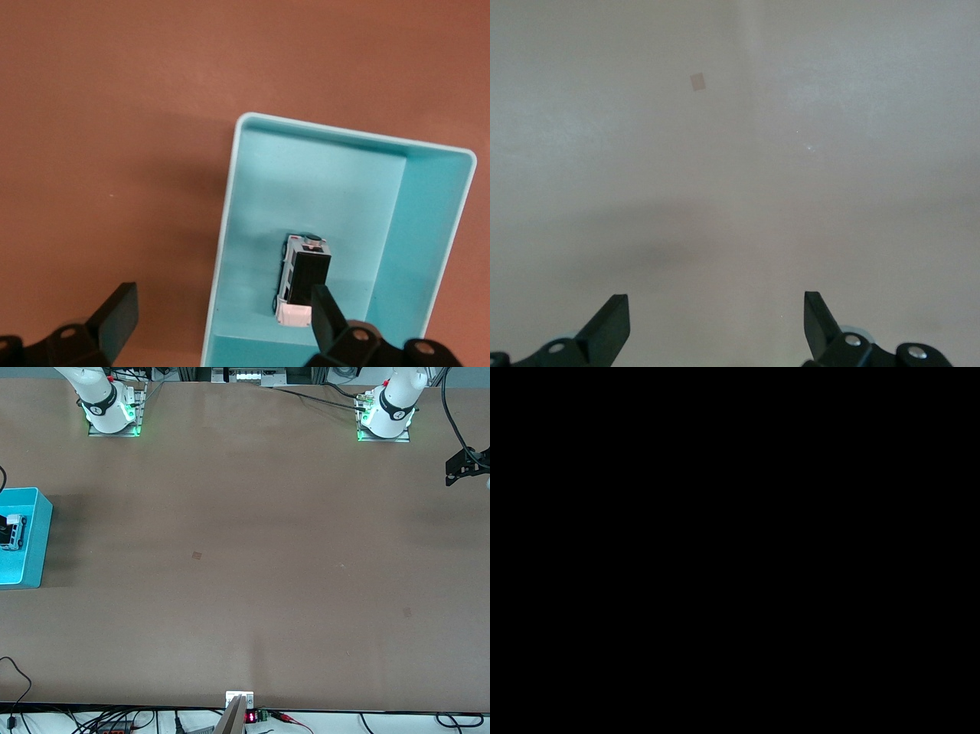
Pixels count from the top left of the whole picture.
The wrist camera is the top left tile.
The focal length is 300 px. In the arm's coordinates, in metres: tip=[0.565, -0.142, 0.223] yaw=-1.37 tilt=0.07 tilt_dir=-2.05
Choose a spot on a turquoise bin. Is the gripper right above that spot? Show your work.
Turquoise bin: at (351, 131)
Where the gripper would land: (227, 225)
Error right in the picture ≈ 0.117 m
Error up in the picture ≈ 0.088 m
Picture right, in the arm's axes = (cos(yaw), sin(yaw)) = (cos(-1.37), sin(-1.37)) = (0.199, -0.980)
Picture up, in the arm's axes = (-sin(yaw), cos(yaw)) = (0.980, 0.199)
Move = error right × picture right + error up × picture up = 0.117 × (0.199, -0.980) + 0.088 × (0.980, 0.199) = (0.110, -0.097) m
Goal = tip + move = (0.565, -0.142) + (0.110, -0.097) = (0.675, -0.239) m
Distance to move = √(0.110² + (-0.097)²) = 0.147 m
Lined up (within 0.02 m)? 0.147 ≥ 0.02, so no
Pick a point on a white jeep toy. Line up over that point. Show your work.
White jeep toy: at (304, 279)
Where the gripper would land: (227, 225)
Error right in the picture ≈ 0.091 m
Error up in the picture ≈ -0.085 m
Picture right, in the arm's axes = (cos(yaw), sin(yaw)) = (cos(-1.37), sin(-1.37)) = (0.199, -0.980)
Picture up, in the arm's axes = (-sin(yaw), cos(yaw)) = (0.980, 0.199)
Move = error right × picture right + error up × picture up = 0.091 × (0.199, -0.980) + (-0.085) × (0.980, 0.199) = (-0.065, -0.106) m
Goal = tip + move = (0.565, -0.142) + (-0.065, -0.106) = (0.500, -0.248) m
Distance to move = √((-0.065)² + (-0.106)²) = 0.124 m
Already lined up (within 0.02 m)? 0.124 ≥ 0.02, so no
